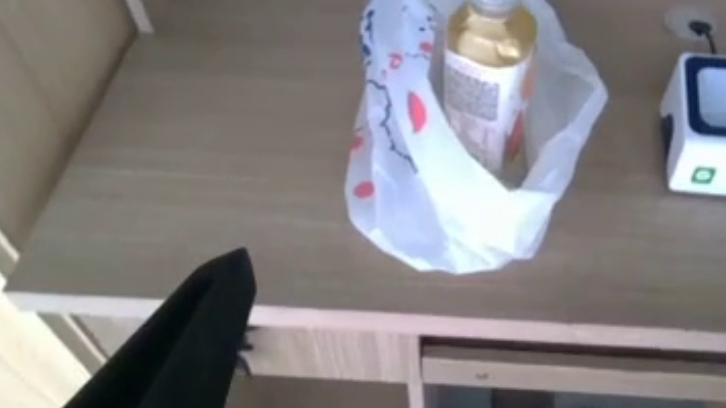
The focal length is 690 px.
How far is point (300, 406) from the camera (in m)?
1.134
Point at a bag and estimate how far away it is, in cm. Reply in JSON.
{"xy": [437, 213], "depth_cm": 50.9}
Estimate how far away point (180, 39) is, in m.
0.708
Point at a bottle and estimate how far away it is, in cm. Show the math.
Pixel: (492, 31)
Endpoints: (445, 65), (531, 72)
Apparent size = √((531 − 445)² + (72 − 65)²) = 86 px
Physical size ≈ 6.4 cm
Depth = focal length × physical size / apparent size = 690 × 6.4 / 86 = 51.3 cm
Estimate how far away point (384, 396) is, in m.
1.150
